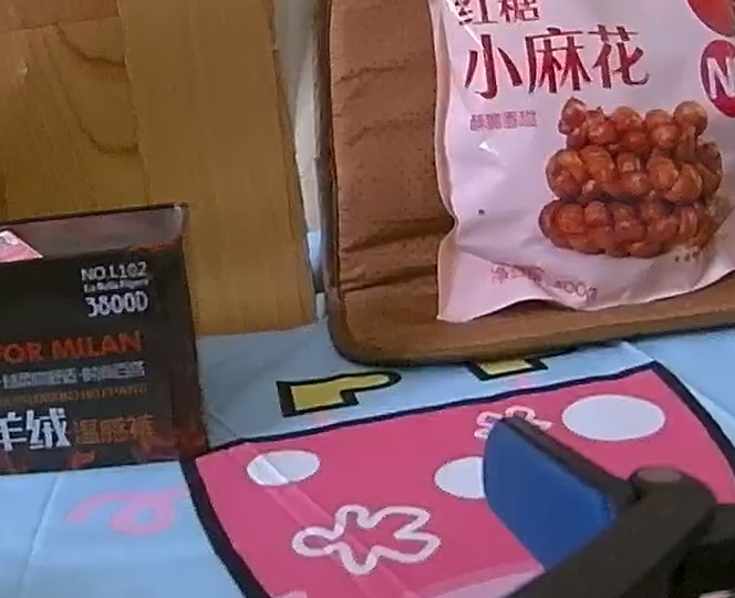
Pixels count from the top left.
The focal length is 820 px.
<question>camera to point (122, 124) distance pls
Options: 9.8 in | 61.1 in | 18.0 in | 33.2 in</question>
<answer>18.0 in</answer>
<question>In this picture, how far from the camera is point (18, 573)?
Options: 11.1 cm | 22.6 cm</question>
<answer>22.6 cm</answer>
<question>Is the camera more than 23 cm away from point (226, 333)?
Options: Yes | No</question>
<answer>Yes</answer>
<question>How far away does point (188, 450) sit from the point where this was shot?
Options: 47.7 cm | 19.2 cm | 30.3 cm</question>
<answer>30.3 cm</answer>
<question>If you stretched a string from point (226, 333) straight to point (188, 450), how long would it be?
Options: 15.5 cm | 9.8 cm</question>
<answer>15.5 cm</answer>
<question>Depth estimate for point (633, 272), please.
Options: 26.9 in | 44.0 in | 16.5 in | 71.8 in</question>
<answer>16.5 in</answer>
